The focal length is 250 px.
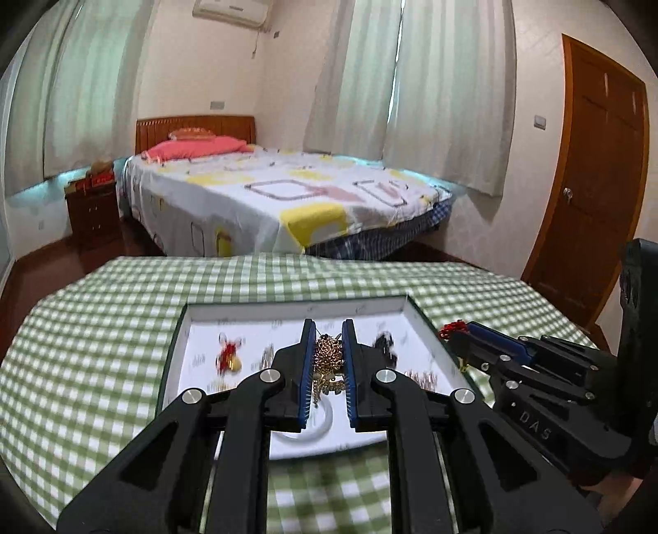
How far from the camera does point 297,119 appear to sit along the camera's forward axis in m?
2.146

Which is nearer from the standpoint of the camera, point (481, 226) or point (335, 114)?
point (481, 226)

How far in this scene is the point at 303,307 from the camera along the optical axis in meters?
0.348

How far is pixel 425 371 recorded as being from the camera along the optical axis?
29.0 cm

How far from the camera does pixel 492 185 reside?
4.314ft

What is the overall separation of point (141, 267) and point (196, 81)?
2.420 m

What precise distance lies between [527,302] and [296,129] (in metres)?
2.356

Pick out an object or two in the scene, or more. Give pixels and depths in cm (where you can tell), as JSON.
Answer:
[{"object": "wooden door", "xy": [596, 197]}, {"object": "red-and-gold charm", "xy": [228, 360], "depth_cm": 26.9}, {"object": "green checked cloth", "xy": [95, 328]}, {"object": "bed", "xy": [279, 197], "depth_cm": 67.3}, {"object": "gold chain", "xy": [326, 360]}, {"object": "dark bedside cabinet", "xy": [93, 209]}]

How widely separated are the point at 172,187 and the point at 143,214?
0.608m

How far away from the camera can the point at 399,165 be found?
1681 millimetres

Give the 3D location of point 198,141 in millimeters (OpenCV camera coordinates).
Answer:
(-1084, -1023, 1712)

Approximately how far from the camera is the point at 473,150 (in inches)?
51.71

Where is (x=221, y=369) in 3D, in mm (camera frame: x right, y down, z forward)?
(-125, 120, 257)

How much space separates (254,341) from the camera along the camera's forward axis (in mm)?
306

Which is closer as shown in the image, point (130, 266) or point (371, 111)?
point (130, 266)

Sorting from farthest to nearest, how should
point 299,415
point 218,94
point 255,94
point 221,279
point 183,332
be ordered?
point 255,94 > point 218,94 > point 221,279 > point 183,332 > point 299,415

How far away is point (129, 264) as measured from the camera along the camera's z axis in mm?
446

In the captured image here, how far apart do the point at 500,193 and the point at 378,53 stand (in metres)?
1.354
